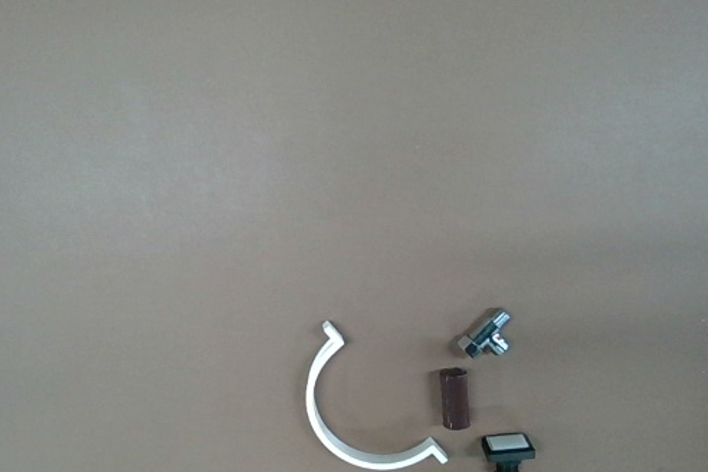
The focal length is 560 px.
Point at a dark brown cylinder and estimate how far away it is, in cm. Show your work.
Location: (456, 406)
Edge pixels: (452, 368), (456, 428)
Apparent span = √((456 - 452)² + (428 - 368)²) = 60 px
Real span ≈ 6.5 cm
Depth = focal length · real span / apparent span = 560 · 6.5 / 60 = 60.7 cm
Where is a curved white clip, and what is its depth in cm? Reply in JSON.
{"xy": [376, 461], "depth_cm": 61.0}
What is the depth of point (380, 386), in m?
0.612
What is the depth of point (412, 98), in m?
0.553
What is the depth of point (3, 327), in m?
0.610
